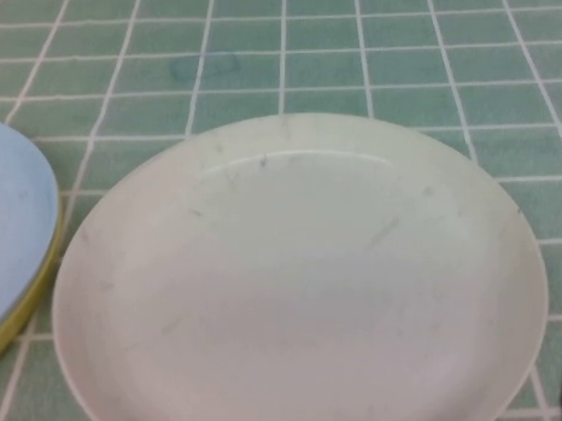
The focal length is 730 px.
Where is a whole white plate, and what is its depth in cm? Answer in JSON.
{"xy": [306, 273], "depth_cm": 31.9}
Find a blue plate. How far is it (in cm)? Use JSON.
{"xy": [4, 192], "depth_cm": 35.4}
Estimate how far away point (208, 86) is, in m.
0.43
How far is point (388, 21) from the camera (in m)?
0.49
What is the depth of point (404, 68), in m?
0.45
